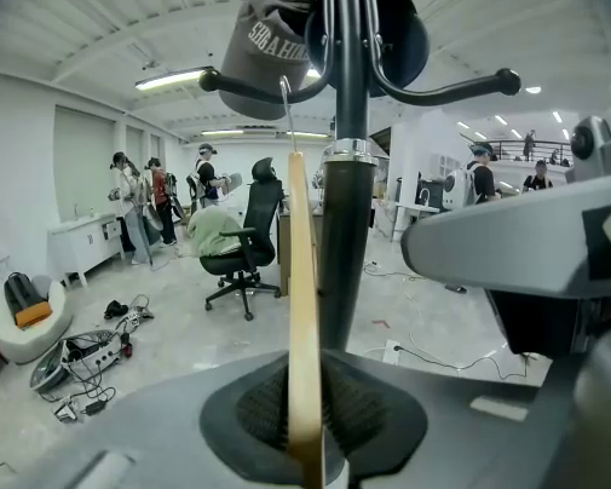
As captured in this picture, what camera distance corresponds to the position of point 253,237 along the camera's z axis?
1427 mm

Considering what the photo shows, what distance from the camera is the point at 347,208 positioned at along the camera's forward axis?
173 mm

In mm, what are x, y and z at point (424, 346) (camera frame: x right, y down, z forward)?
(856, 718, 1053)

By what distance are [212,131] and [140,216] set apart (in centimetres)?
370.4

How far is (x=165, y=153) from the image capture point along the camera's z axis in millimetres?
3972

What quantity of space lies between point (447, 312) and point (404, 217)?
2493 mm

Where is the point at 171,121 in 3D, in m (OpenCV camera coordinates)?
(-3.505, -3.331, 3.752)

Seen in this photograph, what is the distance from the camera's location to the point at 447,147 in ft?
11.92

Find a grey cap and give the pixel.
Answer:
(271, 51)

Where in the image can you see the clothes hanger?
(303,317)

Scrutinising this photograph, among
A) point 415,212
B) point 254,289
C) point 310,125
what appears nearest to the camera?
point 254,289

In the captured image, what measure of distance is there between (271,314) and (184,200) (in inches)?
190.59

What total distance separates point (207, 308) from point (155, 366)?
0.64 meters

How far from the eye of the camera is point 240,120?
167.93 inches

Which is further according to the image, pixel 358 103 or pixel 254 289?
pixel 254 289

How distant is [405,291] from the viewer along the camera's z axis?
1793mm

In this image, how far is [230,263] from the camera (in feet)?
4.27

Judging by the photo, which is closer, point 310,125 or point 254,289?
point 254,289

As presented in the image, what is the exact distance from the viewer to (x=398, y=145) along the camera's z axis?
3.74 m
